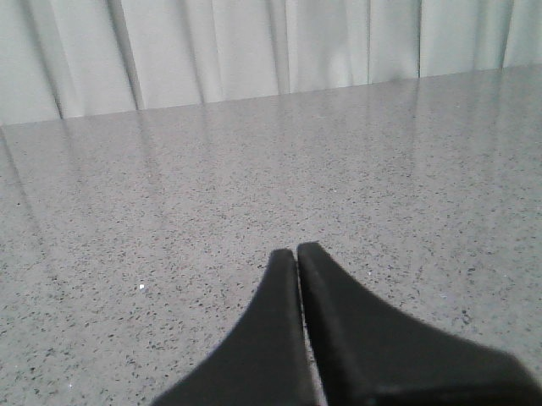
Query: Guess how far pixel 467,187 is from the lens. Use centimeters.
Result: 35.4 cm
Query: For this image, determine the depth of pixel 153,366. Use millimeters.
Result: 216 mm
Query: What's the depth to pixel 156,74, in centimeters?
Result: 69.6 cm
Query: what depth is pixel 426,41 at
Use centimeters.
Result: 71.6 cm
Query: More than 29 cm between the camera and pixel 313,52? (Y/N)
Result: Y
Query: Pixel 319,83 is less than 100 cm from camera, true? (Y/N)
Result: Y
